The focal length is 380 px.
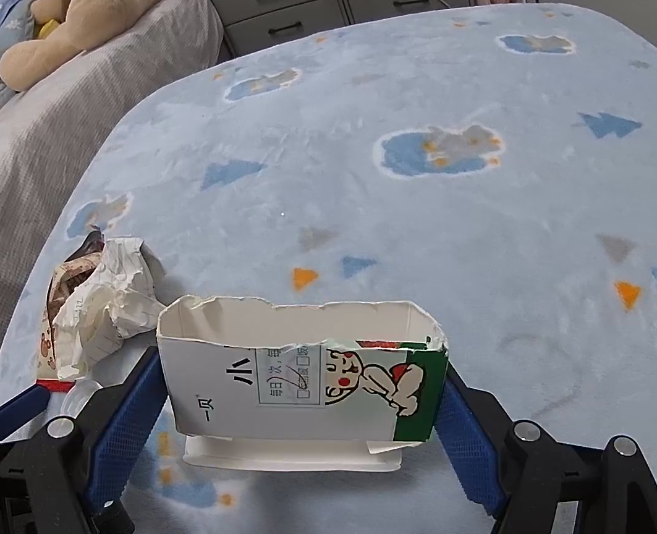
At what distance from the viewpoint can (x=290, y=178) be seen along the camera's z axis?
0.25 metres

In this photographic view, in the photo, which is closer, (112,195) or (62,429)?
(62,429)

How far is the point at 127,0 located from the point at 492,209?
1.01m

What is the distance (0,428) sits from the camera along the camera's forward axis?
0.464 feet

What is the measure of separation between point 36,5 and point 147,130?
1451 millimetres

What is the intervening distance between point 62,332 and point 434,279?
21.1cm

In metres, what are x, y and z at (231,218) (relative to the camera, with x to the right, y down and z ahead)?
(-0.064, -0.032, 0.245)

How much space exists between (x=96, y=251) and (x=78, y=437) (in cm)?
19.5

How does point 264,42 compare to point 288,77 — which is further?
point 264,42

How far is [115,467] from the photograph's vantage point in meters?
0.07

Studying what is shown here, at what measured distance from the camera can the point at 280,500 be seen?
0.14 metres

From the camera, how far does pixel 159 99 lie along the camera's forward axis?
0.43 meters

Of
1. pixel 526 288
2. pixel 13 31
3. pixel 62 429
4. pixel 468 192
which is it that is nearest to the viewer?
pixel 62 429

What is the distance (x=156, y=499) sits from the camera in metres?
0.14

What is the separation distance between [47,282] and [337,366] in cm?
29.8

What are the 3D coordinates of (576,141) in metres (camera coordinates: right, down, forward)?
(0.171, -0.082, 0.207)

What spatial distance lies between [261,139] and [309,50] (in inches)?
7.06

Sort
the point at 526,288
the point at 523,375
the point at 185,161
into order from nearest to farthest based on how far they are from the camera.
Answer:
1. the point at 523,375
2. the point at 526,288
3. the point at 185,161

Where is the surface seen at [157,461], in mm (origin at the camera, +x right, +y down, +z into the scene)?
(-82, 97, 155)

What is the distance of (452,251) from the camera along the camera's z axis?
186 mm

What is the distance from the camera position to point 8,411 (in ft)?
0.50

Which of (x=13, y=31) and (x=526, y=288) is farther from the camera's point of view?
(x=13, y=31)

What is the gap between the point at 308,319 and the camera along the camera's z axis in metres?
0.11
